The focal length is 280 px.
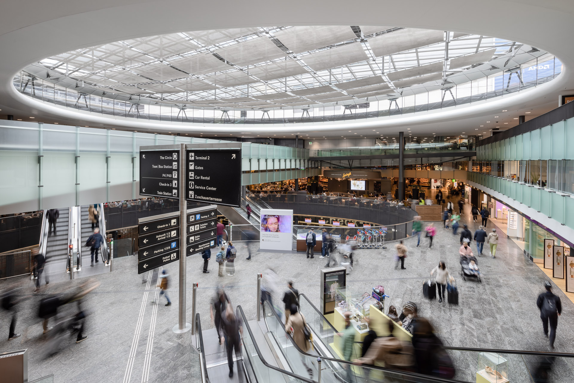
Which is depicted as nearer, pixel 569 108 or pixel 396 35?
pixel 569 108

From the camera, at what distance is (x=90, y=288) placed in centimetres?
705

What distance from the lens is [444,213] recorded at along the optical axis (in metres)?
19.3

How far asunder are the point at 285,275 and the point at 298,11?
876 cm

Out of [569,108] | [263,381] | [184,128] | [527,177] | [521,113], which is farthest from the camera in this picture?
[184,128]

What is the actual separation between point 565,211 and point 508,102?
932 centimetres

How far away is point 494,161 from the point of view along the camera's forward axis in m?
20.0

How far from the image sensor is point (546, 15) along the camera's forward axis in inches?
211

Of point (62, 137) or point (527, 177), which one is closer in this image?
point (62, 137)

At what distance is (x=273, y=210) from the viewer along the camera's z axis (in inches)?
570

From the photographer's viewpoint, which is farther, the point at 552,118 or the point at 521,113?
the point at 521,113

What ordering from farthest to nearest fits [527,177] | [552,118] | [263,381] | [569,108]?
[527,177]
[552,118]
[569,108]
[263,381]

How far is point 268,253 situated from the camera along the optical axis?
14.0m

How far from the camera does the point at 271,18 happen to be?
5.77 m

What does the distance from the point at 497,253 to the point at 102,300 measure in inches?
661

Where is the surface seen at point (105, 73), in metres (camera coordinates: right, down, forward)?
(-10.22, -6.62, 15.84)

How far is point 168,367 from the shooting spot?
18.7 ft

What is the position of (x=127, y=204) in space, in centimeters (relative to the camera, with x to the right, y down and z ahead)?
(-1207, 100, 2131)

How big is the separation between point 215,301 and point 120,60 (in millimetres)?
12917

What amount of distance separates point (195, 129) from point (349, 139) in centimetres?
2216

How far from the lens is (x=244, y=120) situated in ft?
104

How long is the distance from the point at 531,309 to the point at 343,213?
19.5m

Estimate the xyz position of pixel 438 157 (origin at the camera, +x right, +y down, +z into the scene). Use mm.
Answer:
(18170, -4082, 33656)
